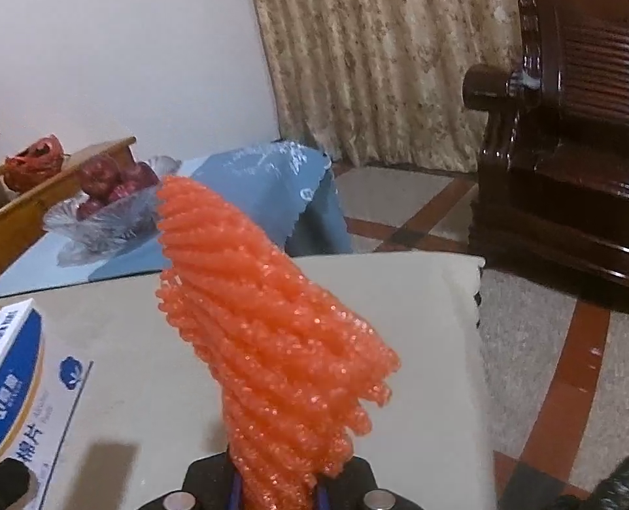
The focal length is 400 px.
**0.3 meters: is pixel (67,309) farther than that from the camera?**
yes

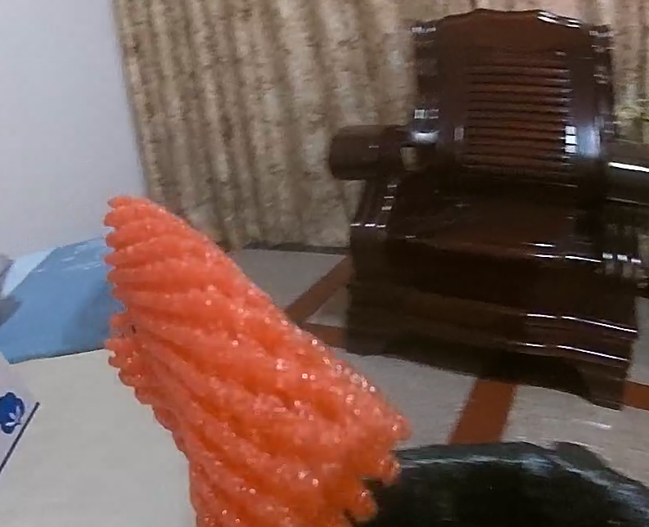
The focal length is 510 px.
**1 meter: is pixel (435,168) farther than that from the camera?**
yes

